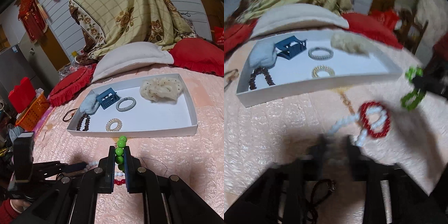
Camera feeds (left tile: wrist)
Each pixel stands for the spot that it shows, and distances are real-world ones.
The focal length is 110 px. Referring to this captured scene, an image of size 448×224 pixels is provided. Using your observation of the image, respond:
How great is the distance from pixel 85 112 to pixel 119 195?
27.0cm

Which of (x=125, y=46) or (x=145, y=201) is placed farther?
(x=125, y=46)

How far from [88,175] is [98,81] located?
0.512 metres

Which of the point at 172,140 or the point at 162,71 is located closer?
the point at 172,140

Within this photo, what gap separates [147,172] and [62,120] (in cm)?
41.1

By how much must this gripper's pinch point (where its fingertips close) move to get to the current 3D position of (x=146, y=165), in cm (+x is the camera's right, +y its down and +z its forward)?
(5.5, 4.6, 4.3)

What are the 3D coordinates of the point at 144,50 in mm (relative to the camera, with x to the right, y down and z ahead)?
(134, -268, 388)

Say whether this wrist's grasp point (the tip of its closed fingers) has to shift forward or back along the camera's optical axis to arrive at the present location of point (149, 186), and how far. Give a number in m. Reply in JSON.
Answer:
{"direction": "back", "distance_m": 0.072}

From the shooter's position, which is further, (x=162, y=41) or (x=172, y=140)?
(x=162, y=41)

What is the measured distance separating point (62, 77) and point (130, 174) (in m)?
1.102

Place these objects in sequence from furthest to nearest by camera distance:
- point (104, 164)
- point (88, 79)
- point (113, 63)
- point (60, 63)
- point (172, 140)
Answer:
point (60, 63) > point (88, 79) > point (113, 63) > point (172, 140) > point (104, 164)

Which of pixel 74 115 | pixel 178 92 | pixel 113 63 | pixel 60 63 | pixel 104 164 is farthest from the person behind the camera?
pixel 60 63

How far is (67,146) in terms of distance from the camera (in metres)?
0.295

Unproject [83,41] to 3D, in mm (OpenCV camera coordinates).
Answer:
(-354, -864, 1065)

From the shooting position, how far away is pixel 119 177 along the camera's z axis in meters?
0.171

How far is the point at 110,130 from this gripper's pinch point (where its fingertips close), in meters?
0.136

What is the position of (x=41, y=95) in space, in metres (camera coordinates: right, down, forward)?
(-0.504, -0.125, 0.630)

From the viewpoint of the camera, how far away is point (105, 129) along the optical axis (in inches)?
10.86

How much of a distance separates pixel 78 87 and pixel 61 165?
0.390 meters

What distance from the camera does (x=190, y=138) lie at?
16.0 cm

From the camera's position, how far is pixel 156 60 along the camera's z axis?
36.7 centimetres

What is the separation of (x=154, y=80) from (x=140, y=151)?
0.678 feet

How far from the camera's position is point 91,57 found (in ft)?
3.030

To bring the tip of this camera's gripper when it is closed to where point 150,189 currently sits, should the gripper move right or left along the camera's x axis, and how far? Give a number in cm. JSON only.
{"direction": "right", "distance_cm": 1.7}

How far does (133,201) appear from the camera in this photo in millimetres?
127

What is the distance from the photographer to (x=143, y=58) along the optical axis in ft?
1.283

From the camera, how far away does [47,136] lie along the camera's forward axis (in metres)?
0.399
